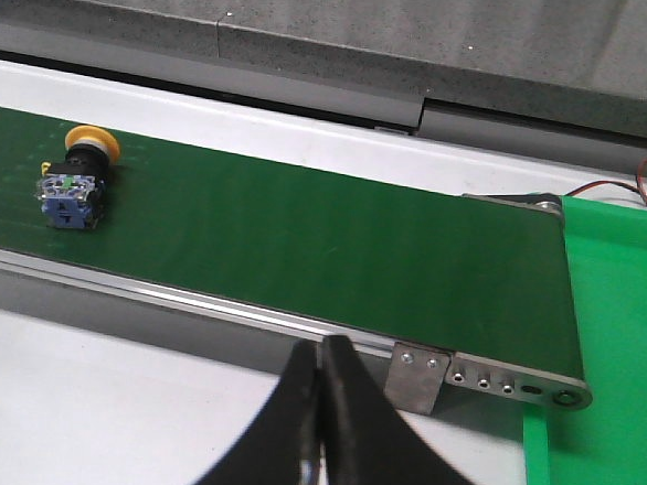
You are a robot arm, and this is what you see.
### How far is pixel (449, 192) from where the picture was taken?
The camera is 54.2 cm from pixel (449, 192).

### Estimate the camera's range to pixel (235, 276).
The depth is 35.1 cm.

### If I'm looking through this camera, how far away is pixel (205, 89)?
It's about 62.3 cm away.

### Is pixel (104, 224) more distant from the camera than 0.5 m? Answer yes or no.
No.

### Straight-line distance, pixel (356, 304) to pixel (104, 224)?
Close to 18.3 cm.

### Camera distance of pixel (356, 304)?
34.3 cm, roughly.

